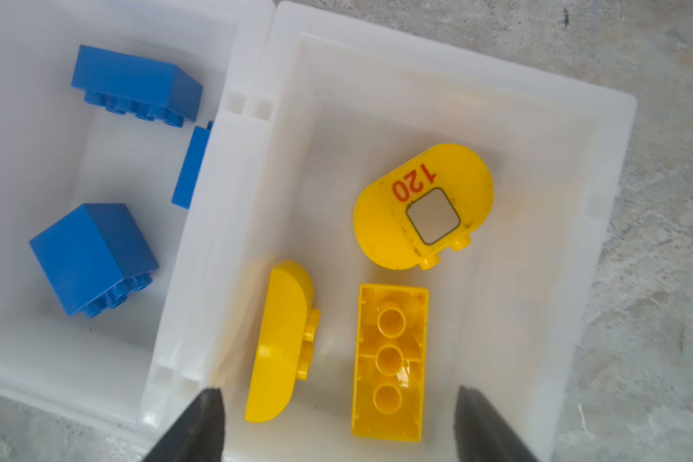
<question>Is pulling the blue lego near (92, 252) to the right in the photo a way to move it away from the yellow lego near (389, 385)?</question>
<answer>no</answer>
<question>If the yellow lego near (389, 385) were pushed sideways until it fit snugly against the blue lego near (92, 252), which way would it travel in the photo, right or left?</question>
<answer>left</answer>
